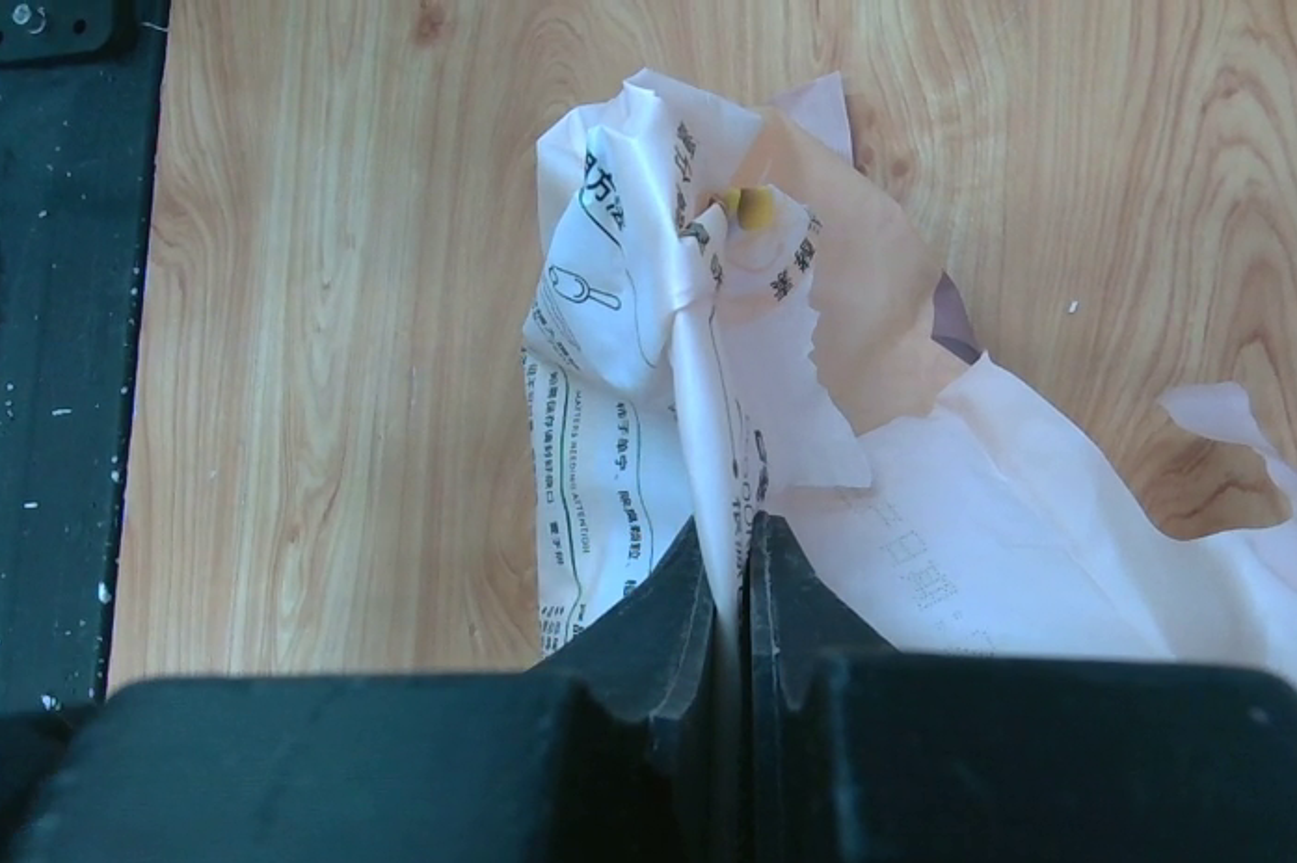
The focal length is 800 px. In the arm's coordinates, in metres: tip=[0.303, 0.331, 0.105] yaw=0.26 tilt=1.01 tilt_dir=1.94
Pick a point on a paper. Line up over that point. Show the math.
Paper: pixel (827, 423)
Spot straight below the gripper: (768, 541)
Error right in the picture ≈ 0.022 m
Error up in the picture ≈ 0.025 m
Picture right, in the arm's axes = (cos(yaw), sin(yaw)) = (cos(0.26), sin(0.26)) = (0.966, 0.257)
Picture up, in the arm's axes = (-sin(yaw), cos(yaw)) = (-0.257, 0.966)
Move = error right × picture right + error up × picture up = 0.022 × (0.966, 0.257) + 0.025 × (-0.257, 0.966) = (0.015, 0.030) m
Target = tip + move = (0.303, 0.331) + (0.015, 0.030) = (0.318, 0.361) m
Length of the move = √(0.015² + 0.030²) = 0.034 m
Lined up before moving (within 0.02 m)? 0.034 ≥ 0.02, so no
